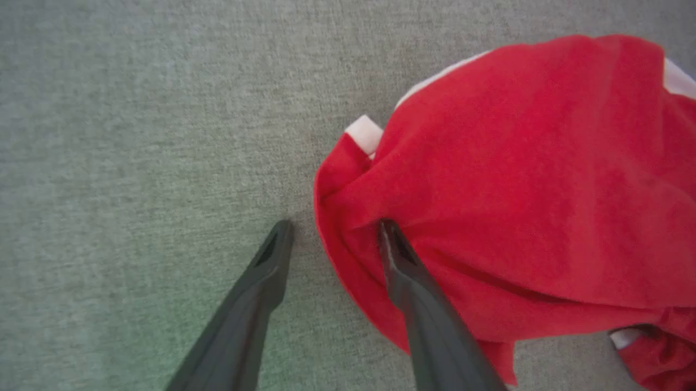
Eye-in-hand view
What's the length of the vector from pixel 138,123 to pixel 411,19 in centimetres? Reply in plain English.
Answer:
Straight line: 11.3cm.
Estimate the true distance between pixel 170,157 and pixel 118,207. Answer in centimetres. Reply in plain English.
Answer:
Roughly 2.2cm in a straight line.
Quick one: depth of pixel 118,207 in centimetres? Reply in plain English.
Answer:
8.2cm, roughly.
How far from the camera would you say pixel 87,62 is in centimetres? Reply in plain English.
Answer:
8.7cm or so.
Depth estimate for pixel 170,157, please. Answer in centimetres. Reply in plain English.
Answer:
About 8.7cm from the camera.
